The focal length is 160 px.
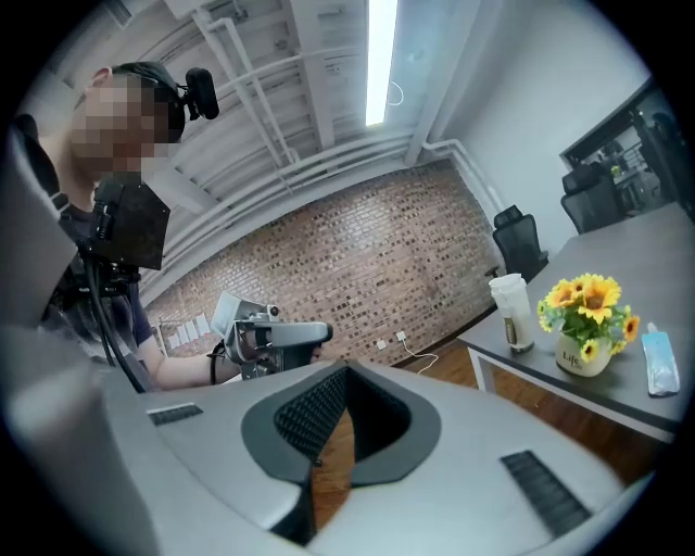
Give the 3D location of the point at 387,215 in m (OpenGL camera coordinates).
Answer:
(0.522, 0.761, -1.956)

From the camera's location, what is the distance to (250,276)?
1.929 m

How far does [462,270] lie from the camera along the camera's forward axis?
1840mm

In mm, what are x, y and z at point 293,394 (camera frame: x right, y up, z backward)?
(-25, -57, -66)

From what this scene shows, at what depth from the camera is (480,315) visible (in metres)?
1.762

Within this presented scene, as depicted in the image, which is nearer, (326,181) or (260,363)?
(260,363)

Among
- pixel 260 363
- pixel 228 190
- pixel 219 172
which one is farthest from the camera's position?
pixel 228 190

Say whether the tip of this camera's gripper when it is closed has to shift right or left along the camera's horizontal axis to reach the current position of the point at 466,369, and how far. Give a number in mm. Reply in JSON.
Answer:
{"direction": "right", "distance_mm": 1084}

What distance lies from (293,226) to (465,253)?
7.406 feet

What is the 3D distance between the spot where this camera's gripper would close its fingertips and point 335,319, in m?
1.787

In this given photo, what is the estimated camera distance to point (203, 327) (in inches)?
73.21

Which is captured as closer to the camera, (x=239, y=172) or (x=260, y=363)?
(x=260, y=363)

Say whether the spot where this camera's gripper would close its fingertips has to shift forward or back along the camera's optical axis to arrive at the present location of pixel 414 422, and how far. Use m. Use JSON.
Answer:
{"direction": "back", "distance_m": 0.052}

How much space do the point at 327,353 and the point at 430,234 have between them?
1.929 metres

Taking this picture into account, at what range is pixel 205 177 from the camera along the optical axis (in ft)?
4.634

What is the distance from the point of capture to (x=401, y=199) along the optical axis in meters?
1.976

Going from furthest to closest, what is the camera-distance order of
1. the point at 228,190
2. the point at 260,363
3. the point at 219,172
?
1. the point at 228,190
2. the point at 219,172
3. the point at 260,363

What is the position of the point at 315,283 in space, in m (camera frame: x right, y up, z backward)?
(-0.351, -0.093, -1.889)

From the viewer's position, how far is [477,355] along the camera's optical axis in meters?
0.441

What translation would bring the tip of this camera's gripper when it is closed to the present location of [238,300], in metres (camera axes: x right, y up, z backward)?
(-0.147, 0.018, -0.103)

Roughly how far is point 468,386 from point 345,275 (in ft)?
5.233

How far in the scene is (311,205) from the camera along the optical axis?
2008 mm

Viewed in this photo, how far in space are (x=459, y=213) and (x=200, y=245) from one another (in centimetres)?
379.5

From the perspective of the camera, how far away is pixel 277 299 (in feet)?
6.178

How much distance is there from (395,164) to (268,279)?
234.6 centimetres

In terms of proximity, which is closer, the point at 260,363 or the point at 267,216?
the point at 260,363

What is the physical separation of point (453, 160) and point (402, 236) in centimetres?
166.1
